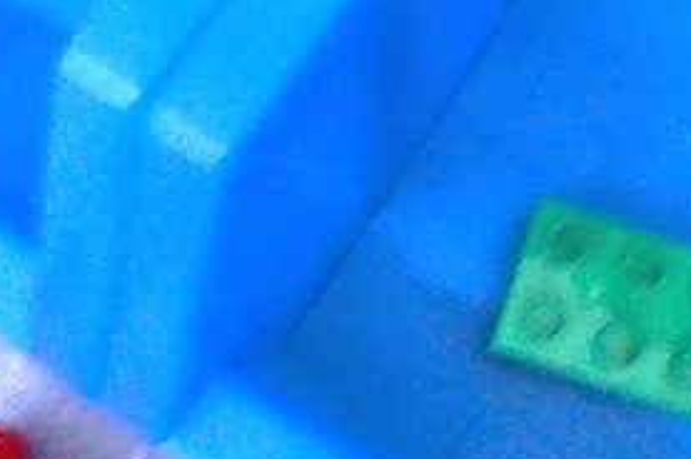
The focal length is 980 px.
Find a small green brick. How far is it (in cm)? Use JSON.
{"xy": [622, 310], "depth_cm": 19.4}
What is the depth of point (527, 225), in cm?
21.7
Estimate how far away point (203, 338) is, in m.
0.140
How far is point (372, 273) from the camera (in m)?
0.213
